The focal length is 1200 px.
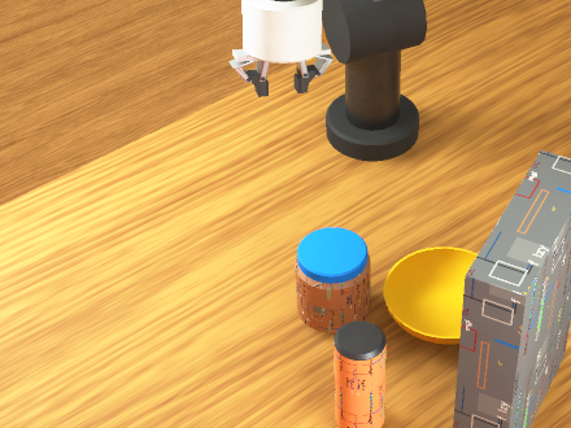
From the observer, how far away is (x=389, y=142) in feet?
5.257

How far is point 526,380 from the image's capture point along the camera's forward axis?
3.845 feet

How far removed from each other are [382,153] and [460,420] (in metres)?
0.507

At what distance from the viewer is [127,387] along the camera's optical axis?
53.33 inches

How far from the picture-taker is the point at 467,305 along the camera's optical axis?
108.5 cm

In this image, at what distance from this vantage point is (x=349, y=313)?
1.373 metres

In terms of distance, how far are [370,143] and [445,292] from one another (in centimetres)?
26.5

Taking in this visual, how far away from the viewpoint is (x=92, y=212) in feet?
5.159

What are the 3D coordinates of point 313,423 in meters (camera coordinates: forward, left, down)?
(1.304, -0.030, 0.227)

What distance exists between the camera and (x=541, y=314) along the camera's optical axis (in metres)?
1.138

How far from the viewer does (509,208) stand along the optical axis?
1.124 meters

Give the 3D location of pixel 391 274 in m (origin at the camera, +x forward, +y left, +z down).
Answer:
(1.413, -0.125, 0.071)

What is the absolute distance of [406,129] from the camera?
1.617 m

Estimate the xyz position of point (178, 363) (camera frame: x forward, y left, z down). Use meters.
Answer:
(1.376, 0.121, 0.170)
